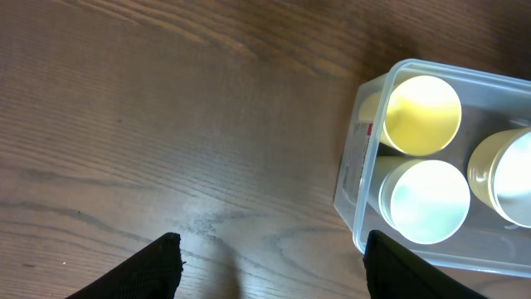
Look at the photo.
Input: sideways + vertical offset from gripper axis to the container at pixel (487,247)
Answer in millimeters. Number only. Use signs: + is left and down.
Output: [-310, 217]
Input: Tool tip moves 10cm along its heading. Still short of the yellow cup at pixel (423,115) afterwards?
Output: Yes
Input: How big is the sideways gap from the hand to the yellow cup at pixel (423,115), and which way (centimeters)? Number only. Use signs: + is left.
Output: -16.9
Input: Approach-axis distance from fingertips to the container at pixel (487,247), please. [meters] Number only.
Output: 0.207
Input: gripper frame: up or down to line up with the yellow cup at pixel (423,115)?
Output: down
